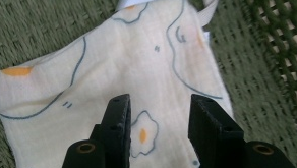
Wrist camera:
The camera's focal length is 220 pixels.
(1) checking depth order, the spot at pixel [43, 147] or the spot at pixel [233, 52] nearer the camera? Tell me briefly.
Solution: Closer: the spot at pixel [43, 147]
(2) closer one? the spot at pixel [0, 154] / the spot at pixel [96, 11]
Tell me briefly.
Solution: It's the spot at pixel [0, 154].
(3) Next, the distance between the spot at pixel [43, 147] and the spot at pixel [145, 13]. Answer in inches. A rough figure will do. Tell me briefly.
Solution: Estimated: 4 inches.
